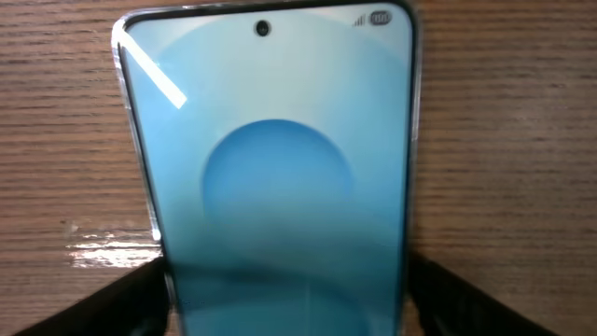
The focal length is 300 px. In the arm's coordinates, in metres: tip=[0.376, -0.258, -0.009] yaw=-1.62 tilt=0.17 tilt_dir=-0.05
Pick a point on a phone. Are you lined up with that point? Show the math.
Phone: pixel (270, 87)
Spot straight below the gripper: (296, 276)
Offset right in the image ≈ -0.006 m
Offset up in the image ≈ 0.058 m
Image right, in the arm's axes = (cos(yaw), sin(yaw)) = (cos(-1.62), sin(-1.62)) = (-0.049, -0.999)
Image up, in the arm's axes = (-sin(yaw), cos(yaw)) = (0.999, -0.049)
Move = offset right * image right + offset up * image up = -0.006 * (-0.049, -0.999) + 0.058 * (0.999, -0.049) = (0.058, 0.003) m
Goal = tip + move = (0.376, -0.258) + (0.058, 0.003) = (0.434, -0.255) m
Length of the move = sqrt(0.058^2 + 0.003^2) = 0.058 m
Lined up (within 0.02 m)? 0.058 >= 0.02, so no
